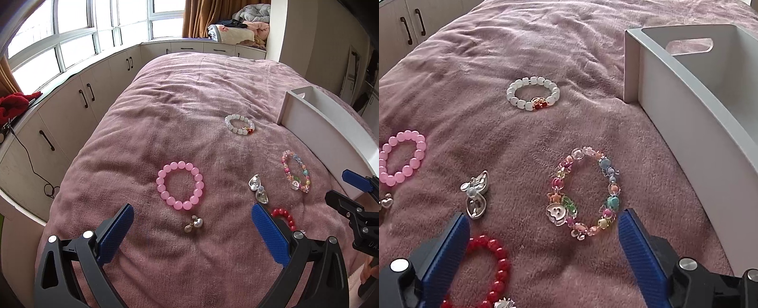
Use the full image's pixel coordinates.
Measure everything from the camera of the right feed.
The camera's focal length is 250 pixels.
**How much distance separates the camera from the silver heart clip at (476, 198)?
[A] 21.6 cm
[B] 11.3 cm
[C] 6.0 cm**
[A]

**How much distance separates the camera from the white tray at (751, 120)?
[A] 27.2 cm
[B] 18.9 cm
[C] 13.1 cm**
[A]

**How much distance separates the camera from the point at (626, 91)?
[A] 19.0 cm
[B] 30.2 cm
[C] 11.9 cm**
[B]

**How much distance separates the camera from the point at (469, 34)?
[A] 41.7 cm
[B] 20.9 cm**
[A]

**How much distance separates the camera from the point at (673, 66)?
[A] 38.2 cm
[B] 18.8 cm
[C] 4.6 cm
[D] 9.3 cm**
[B]

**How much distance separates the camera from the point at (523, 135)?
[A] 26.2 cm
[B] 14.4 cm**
[A]

